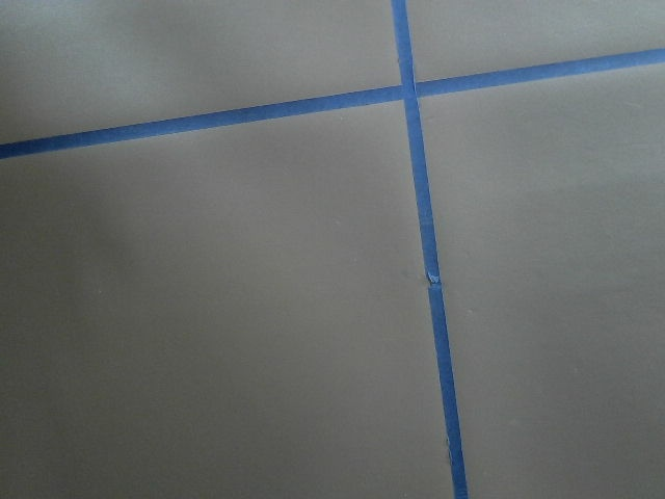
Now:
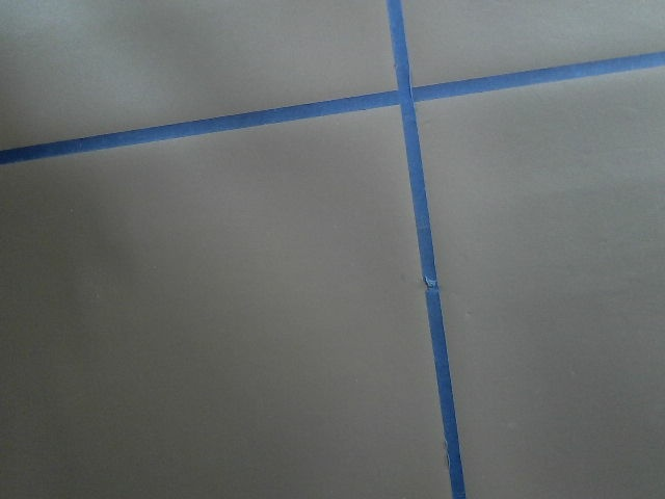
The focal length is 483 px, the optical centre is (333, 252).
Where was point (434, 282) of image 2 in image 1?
[437, 278]
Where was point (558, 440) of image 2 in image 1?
[560, 437]
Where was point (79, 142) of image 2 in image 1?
[80, 137]
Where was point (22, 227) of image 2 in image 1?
[22, 221]
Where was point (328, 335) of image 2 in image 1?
[330, 331]
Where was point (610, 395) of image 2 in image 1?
[613, 392]
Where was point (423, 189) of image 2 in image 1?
[426, 185]
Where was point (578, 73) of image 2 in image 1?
[582, 68]
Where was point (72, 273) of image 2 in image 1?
[73, 268]
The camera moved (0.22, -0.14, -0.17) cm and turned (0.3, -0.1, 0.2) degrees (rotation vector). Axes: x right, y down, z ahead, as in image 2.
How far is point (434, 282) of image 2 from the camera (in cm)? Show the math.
In image 1: (437, 278)
Lens distortion: small
With the camera's turn undone = (437, 278) rotated by (-0.3, 0.1, -0.2) degrees = (438, 280)
Shift in x = 438 − 434 = 4 px, too small to triangulate
Estimated depth ≈ 35.5 cm
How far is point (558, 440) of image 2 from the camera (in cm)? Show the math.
In image 1: (560, 437)
Lens distortion: small
With the camera's turn undone = (560, 437) rotated by (-0.3, 0.1, -0.2) degrees = (562, 439)
Shift in x = 562 − 558 = 4 px, too small to triangulate
Estimated depth ≈ 35.9 cm
